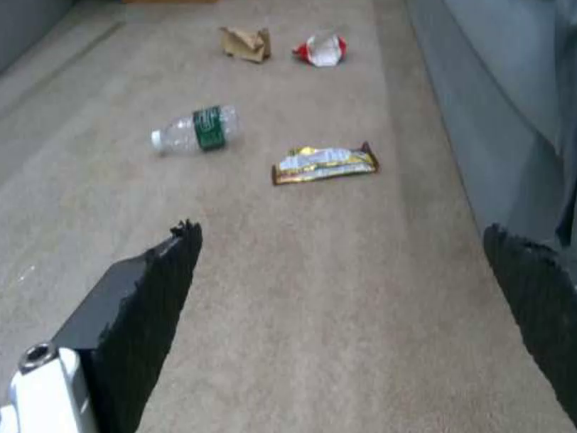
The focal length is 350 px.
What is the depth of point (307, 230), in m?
0.585
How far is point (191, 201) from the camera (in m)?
0.639
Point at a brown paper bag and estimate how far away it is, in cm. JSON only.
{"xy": [244, 45], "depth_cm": 104.6}
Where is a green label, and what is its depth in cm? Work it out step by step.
Pixel: (207, 119)
Endpoints: (194, 130), (222, 126)
Size in the image = √((222 − 194)² + (130 − 126)²) = 28 px
Physical size ≈ 5.5 cm
Distance from the camera = focal length × physical size ÷ size in the image = 350 × 5.5 ÷ 28 = 68.8 cm
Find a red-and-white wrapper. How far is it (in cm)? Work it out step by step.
Pixel: (322, 50)
Endpoints: (293, 49), (345, 49)
Size in the image = 345 − 293 = 52 px
Physical size ≈ 15.6 cm
Distance from the camera = focal length × physical size ÷ size in the image = 350 × 15.6 ÷ 52 = 105.0 cm
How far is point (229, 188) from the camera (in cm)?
66.2
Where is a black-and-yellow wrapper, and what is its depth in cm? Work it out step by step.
Pixel: (306, 163)
Endpoints: (272, 168), (373, 155)
Size in the image = √((373 − 272)² + (168 − 155)²) = 102 px
Physical size ≈ 20.5 cm
Distance from the camera = focal length × physical size ÷ size in the image = 350 × 20.5 ÷ 102 = 70.3 cm
